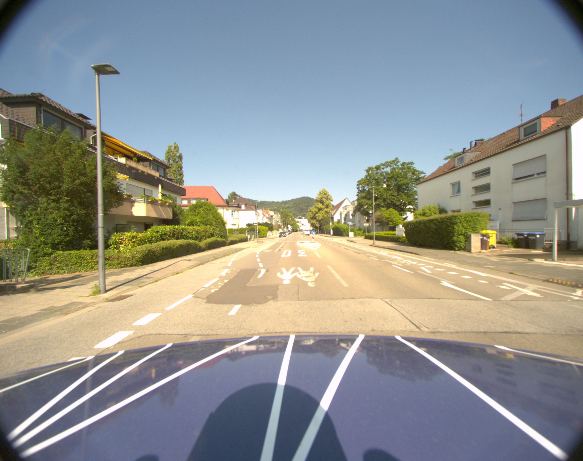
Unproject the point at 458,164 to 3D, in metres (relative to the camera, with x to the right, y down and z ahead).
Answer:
(16.85, -6.95, 20.81)

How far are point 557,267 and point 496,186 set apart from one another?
534 inches

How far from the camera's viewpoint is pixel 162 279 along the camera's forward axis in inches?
299

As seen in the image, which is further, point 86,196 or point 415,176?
point 415,176

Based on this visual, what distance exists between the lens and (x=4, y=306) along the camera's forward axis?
4.81 metres

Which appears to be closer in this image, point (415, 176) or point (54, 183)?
point (54, 183)

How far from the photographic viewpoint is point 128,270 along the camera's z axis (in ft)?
29.2

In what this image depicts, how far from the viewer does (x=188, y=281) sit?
709 centimetres

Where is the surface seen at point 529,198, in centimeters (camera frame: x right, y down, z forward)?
(1700, -248, 1467)

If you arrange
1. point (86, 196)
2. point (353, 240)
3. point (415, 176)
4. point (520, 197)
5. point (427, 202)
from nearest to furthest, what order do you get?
point (86, 196), point (520, 197), point (353, 240), point (427, 202), point (415, 176)

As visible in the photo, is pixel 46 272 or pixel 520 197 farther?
pixel 520 197

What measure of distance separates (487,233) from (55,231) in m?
22.5

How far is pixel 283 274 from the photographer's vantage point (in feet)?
25.2

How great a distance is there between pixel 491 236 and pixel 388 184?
91.4 ft

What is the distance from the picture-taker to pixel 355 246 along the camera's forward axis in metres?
16.5

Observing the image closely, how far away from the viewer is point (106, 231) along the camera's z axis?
1402cm

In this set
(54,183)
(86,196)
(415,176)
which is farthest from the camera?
(415,176)

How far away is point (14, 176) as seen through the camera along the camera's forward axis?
7776 millimetres

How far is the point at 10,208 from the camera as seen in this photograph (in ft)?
27.0

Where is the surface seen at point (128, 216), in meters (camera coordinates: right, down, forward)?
(-11.05, -1.09, 13.78)

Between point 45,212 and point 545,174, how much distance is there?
2755 cm

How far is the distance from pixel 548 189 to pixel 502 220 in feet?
11.8

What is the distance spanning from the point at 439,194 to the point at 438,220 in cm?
1203
